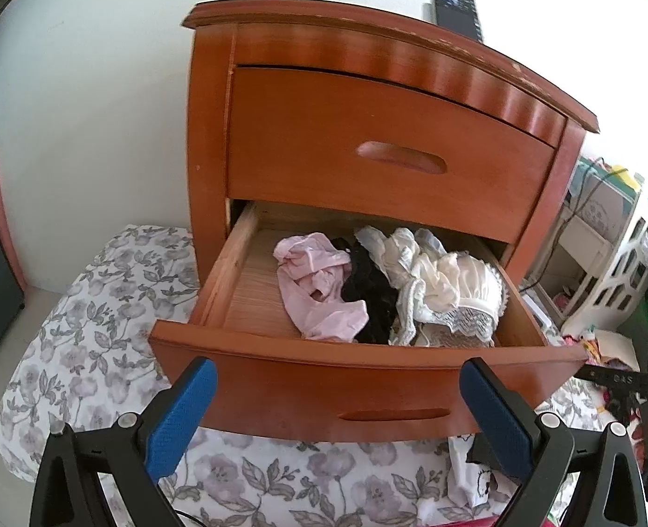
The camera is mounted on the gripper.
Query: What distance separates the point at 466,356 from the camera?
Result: Around 17.1 cm
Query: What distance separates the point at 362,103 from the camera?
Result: Around 24.5 cm
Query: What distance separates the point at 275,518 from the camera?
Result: Around 25.1 cm
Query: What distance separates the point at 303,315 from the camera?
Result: Around 29.3 cm
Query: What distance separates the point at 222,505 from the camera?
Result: Around 25.1 cm
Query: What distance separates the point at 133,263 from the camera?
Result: Around 58.6 cm
